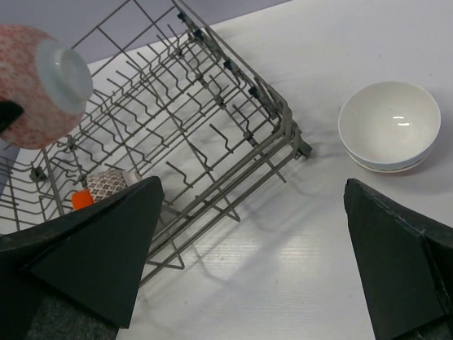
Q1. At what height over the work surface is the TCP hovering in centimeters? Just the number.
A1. 32.3

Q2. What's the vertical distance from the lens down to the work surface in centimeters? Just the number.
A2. 45.3

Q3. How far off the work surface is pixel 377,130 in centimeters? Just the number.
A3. 2.6

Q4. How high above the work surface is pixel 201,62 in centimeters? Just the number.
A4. 2.8

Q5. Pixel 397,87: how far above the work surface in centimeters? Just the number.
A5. 8.4

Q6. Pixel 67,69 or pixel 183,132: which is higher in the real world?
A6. pixel 67,69

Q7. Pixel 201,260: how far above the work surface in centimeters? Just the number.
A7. 0.0

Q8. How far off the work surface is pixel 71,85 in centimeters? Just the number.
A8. 30.5

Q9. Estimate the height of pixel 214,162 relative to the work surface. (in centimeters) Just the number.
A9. 0.0

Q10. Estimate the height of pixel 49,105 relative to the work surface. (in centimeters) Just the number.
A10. 31.0

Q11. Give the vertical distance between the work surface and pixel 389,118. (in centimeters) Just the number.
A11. 3.8

